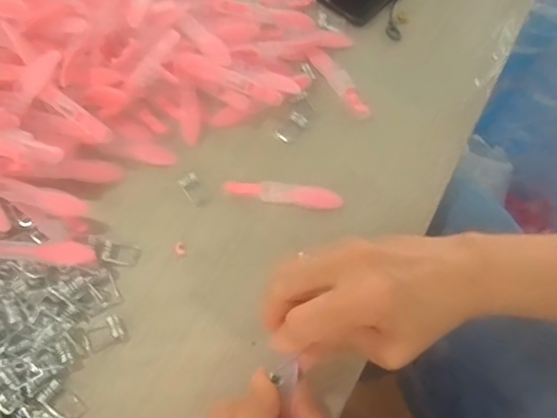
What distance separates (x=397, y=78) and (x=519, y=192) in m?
0.918

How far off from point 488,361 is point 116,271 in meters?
0.265

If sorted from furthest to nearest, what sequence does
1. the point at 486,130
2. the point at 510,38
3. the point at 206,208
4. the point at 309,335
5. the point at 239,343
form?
the point at 486,130
the point at 510,38
the point at 206,208
the point at 239,343
the point at 309,335

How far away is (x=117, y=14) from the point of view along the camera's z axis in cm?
37.6

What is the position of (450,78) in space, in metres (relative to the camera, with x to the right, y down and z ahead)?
(0.129, -0.097, 0.394)

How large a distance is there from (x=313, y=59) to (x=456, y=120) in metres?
0.115

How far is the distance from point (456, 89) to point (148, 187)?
0.234 metres

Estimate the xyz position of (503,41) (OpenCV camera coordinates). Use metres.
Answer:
(0.175, -0.130, 0.410)

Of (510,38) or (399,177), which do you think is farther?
(510,38)

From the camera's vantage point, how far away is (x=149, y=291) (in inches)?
12.97

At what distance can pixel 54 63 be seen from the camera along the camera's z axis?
34.6 centimetres

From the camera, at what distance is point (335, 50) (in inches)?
15.84

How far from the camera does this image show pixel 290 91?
0.371 m

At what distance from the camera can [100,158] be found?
0.359 meters

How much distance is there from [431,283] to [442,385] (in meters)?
0.163

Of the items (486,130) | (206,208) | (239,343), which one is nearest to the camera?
(239,343)

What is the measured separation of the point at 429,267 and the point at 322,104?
0.530 feet

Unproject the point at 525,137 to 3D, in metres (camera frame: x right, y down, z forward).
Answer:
(0.525, -0.152, 1.123)

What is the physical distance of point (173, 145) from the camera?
367 mm

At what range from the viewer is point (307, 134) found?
0.377 meters

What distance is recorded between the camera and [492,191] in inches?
30.88

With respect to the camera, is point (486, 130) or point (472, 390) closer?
point (472, 390)
